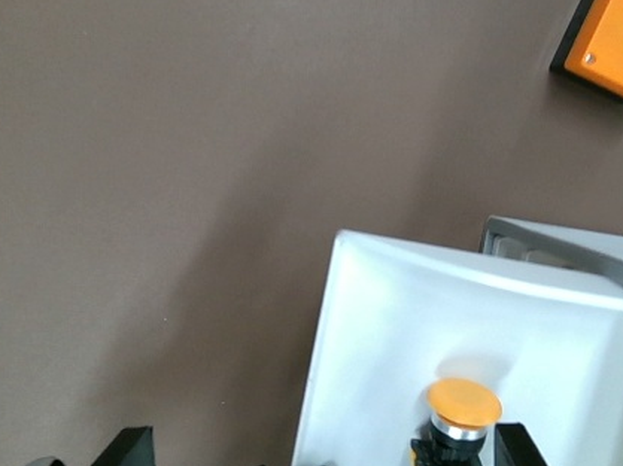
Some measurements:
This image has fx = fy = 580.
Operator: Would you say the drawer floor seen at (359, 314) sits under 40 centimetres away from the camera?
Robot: yes
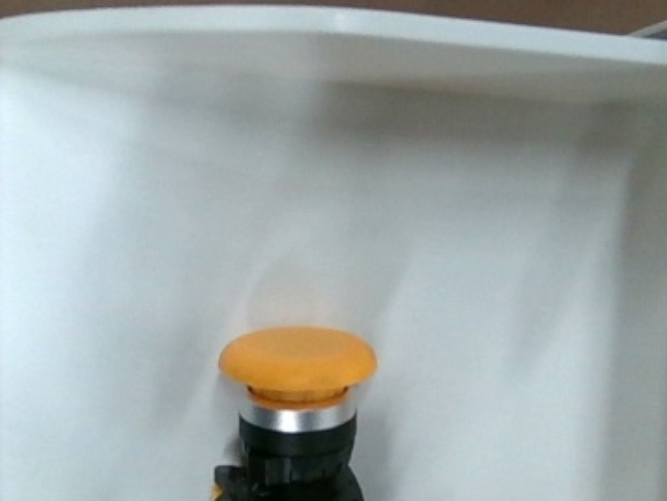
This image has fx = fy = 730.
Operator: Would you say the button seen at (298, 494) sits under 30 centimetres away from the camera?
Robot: yes
